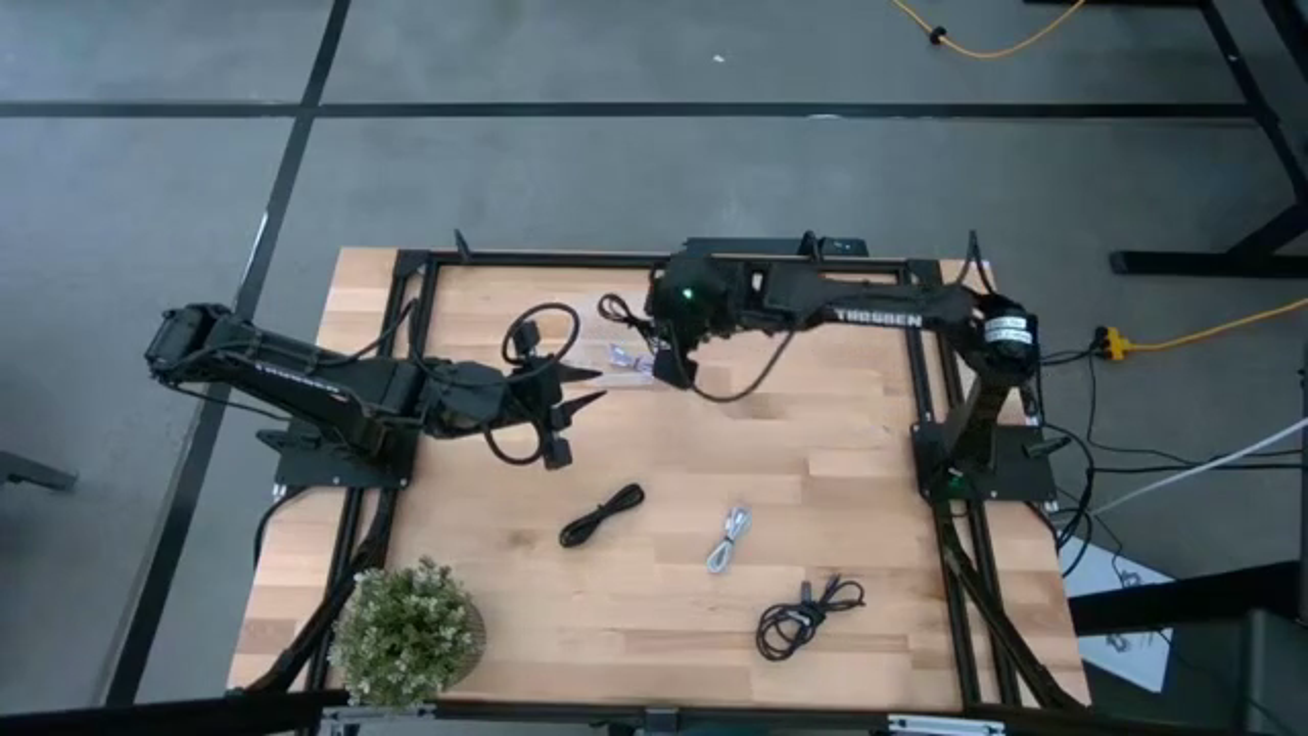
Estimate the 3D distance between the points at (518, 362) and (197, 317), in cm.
36.2
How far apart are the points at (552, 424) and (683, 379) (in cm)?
19.0
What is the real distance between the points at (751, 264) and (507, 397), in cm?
32.9
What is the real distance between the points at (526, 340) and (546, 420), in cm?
10.0
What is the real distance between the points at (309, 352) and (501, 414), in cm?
21.5
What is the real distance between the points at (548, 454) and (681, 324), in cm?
24.0
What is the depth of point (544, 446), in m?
0.778
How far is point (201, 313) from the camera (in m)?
0.728
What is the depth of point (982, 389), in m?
0.779
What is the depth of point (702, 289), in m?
0.759
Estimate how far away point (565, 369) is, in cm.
81.1
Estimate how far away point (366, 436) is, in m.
0.907
